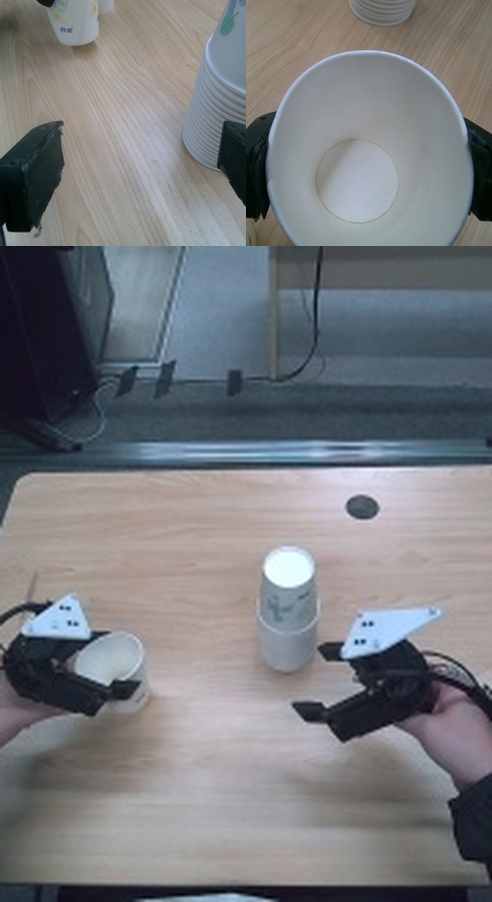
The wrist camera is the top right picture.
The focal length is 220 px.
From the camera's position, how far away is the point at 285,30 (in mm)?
219

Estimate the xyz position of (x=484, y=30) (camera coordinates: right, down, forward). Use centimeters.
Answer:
(12.4, -10.1, 26.1)

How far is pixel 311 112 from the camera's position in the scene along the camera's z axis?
9.2 centimetres

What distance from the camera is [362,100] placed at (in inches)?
4.28

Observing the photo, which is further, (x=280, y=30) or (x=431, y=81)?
(x=280, y=30)

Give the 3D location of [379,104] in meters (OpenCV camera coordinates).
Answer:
(0.005, -0.009, 0.109)

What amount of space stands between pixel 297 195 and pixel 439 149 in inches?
2.33

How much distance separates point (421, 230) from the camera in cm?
8.2

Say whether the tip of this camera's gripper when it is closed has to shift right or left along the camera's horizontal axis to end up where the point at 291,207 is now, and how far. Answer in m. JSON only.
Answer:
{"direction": "left", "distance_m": 0.019}

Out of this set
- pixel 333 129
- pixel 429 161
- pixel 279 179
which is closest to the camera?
pixel 279 179

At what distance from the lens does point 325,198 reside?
124 mm

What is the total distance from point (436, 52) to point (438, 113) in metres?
0.17

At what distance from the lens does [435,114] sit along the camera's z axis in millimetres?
92

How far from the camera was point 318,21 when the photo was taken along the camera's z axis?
23.1 cm

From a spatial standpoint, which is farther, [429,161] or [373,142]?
[373,142]

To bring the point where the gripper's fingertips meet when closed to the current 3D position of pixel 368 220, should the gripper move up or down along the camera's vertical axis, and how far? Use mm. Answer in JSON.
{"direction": "down", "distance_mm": 44}

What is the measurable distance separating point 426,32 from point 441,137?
189mm

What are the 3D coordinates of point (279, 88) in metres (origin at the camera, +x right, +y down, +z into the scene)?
(-0.080, -0.031, 0.190)

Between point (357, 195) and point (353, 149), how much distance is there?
2.9 centimetres

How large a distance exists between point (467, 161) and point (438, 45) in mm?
188

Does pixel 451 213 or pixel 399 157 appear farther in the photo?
pixel 399 157

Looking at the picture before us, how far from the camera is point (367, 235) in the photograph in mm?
93

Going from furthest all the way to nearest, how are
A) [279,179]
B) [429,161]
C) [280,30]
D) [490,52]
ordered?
1. [490,52]
2. [280,30]
3. [429,161]
4. [279,179]

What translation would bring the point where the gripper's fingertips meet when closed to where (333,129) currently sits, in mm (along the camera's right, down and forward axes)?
(-13, -4, 11)

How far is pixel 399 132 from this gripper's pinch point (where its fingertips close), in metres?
0.02

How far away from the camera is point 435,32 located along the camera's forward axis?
249 millimetres
